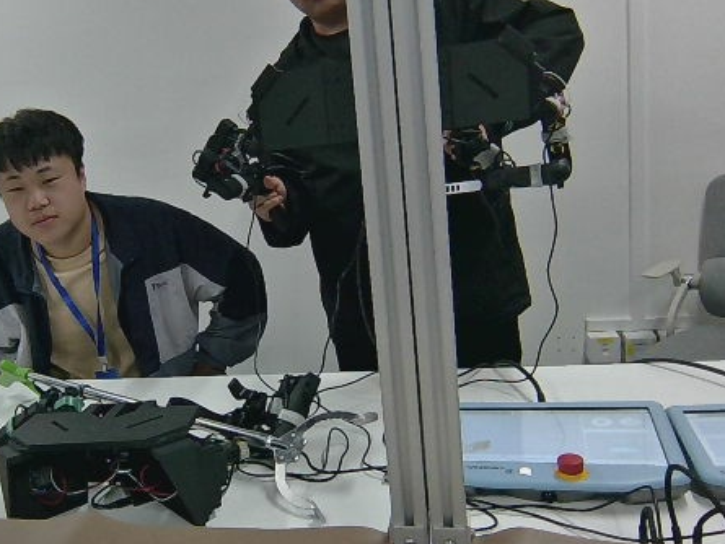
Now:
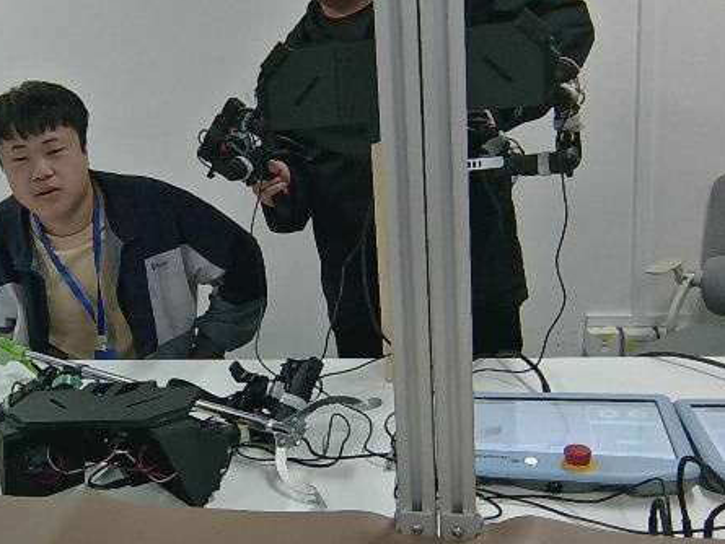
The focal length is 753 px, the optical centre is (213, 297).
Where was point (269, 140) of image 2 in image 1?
[264, 157]
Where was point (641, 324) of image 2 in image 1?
[640, 328]
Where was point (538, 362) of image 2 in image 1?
[533, 371]
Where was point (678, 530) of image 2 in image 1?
[668, 537]
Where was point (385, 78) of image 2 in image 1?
[363, 110]
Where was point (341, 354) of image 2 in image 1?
[341, 367]
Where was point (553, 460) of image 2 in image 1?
[547, 469]
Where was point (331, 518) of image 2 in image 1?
[328, 534]
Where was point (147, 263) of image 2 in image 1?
[147, 283]
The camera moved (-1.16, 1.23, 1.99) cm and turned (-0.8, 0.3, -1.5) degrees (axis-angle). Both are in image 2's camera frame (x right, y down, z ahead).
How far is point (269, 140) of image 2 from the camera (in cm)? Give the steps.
Match in image 1: (264, 157)
Lens distortion: small
Corrected for the turn = (264, 157) rotated by (0.8, -0.3, 1.5) degrees = (264, 147)
Parallax in y = 147 - 140 = 7 px, too small to triangulate
Depth ≈ 132.3 cm
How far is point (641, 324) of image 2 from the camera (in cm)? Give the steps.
Match in image 1: (640, 328)
Lens distortion: small
Corrected for the turn = (640, 328) rotated by (0.8, -0.3, 1.5) degrees = (634, 328)
Parallax in x = 634 - 641 = -7 px, too small to triangulate
Depth ≈ 236.8 cm
